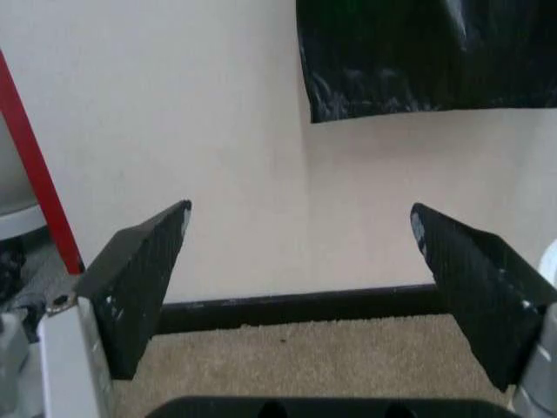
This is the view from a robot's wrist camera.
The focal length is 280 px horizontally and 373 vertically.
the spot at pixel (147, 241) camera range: 0.090 m
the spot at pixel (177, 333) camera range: 0.530 m
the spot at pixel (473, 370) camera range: 0.464 m
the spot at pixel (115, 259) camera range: 0.081 m
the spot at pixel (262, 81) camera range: 0.370 m
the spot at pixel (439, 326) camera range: 0.514 m
